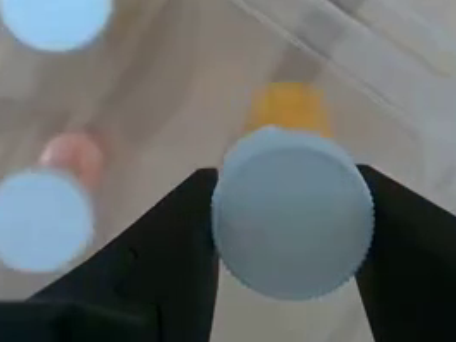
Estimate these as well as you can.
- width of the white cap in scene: 2.5cm
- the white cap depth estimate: 8.5cm
